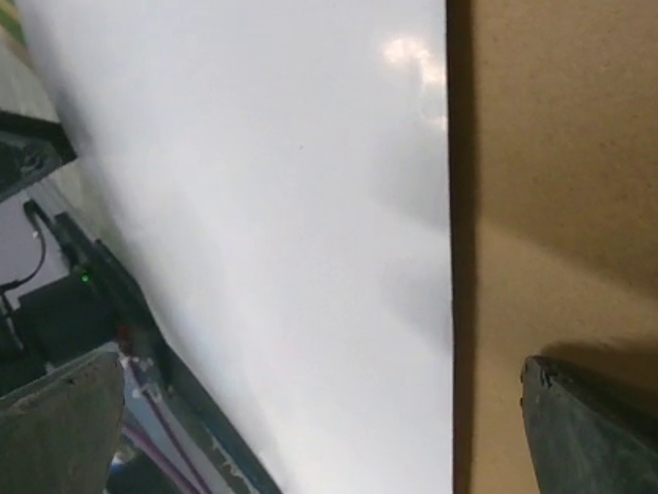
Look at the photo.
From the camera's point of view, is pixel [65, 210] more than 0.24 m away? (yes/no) yes
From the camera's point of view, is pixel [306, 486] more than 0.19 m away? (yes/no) yes
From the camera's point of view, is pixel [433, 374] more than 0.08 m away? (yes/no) yes
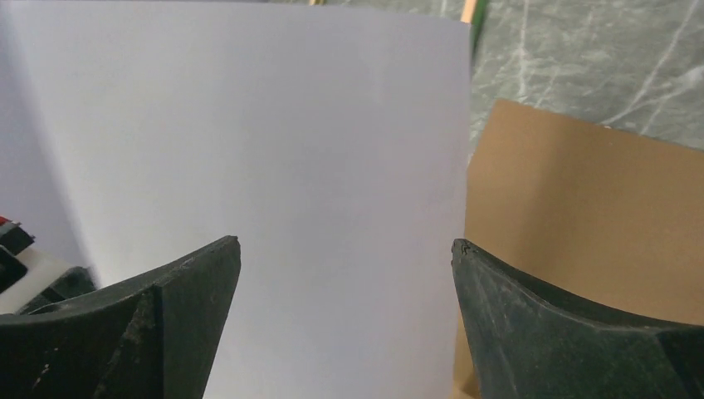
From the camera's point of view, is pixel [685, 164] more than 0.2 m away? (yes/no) yes
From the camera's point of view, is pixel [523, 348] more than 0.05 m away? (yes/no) yes
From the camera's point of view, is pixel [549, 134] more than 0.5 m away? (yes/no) no
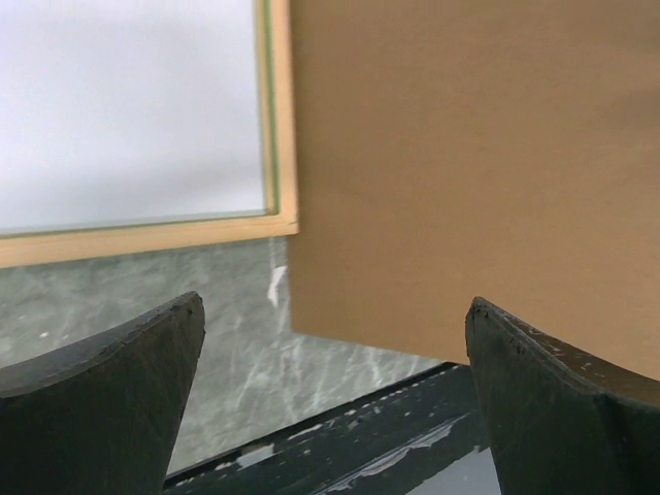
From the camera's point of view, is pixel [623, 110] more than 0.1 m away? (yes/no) yes
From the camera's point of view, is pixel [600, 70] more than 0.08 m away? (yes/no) yes
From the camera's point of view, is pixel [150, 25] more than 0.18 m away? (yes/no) yes
